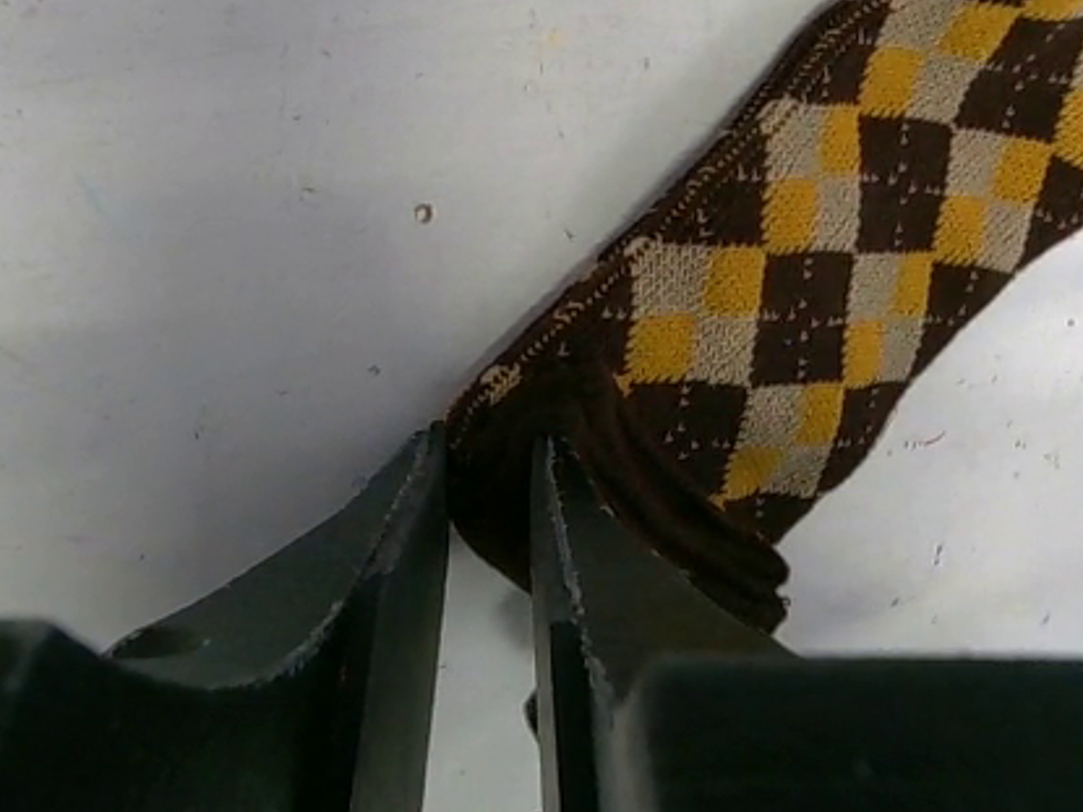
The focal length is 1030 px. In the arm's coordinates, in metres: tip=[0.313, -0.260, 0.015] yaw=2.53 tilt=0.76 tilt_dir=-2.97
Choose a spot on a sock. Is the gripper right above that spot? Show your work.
Sock: pixel (961, 110)
Going straight down, the gripper lands at: (480, 450)
Error right in the picture ~ 0.089 m
Error up in the picture ~ 0.044 m
Picture right, in the arm's axes = (cos(yaw), sin(yaw)) = (cos(2.53), sin(2.53)) = (-0.819, 0.574)
Picture up, in the arm's axes = (-sin(yaw), cos(yaw)) = (-0.574, -0.819)
Move = error right * picture right + error up * picture up = 0.089 * (-0.819, 0.574) + 0.044 * (-0.574, -0.819) = (-0.098, 0.015) m
Goal = tip + move = (0.313, -0.260) + (-0.098, 0.015) = (0.215, -0.245) m
Distance to move = sqrt((-0.098)**2 + 0.015**2) = 0.099 m
Lined up (within 0.02 m)? 0.099 >= 0.02, so no
